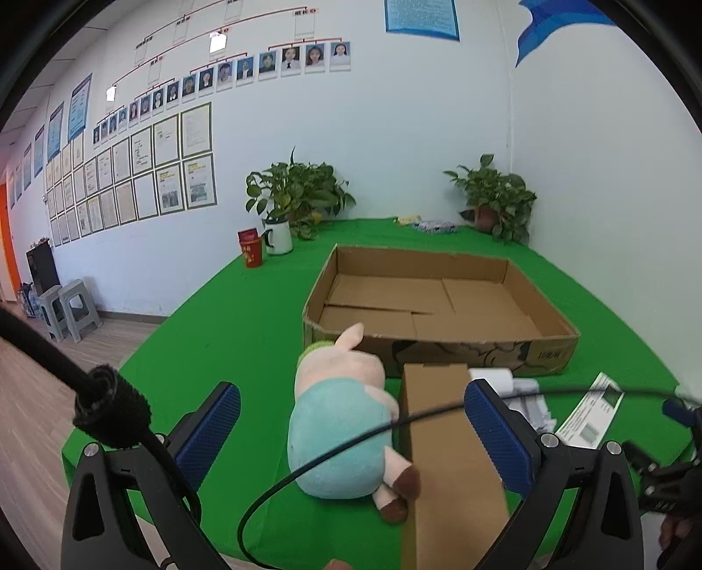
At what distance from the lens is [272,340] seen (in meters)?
0.432

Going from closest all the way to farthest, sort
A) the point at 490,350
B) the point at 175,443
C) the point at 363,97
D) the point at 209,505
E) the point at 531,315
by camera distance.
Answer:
1. the point at 175,443
2. the point at 209,505
3. the point at 490,350
4. the point at 531,315
5. the point at 363,97

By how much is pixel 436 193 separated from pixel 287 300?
1.018 m

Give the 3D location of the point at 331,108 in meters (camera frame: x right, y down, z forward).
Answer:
(-0.099, -1.013, 1.161)

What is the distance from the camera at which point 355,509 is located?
0.201 m

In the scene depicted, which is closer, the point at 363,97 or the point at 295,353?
the point at 295,353

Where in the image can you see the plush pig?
(340, 421)

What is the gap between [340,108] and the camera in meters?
1.149

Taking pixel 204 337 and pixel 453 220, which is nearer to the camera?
pixel 204 337

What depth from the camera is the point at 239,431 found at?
27.9 centimetres

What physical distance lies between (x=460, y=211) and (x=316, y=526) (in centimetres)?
135.4

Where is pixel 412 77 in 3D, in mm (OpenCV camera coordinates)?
(300, -1088, 958)

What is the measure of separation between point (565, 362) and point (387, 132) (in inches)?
49.68

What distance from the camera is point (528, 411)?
0.887 feet

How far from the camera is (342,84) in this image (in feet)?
3.537

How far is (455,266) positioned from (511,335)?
0.812 ft

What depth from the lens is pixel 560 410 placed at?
272mm

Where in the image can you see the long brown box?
(447,455)

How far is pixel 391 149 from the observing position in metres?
1.184
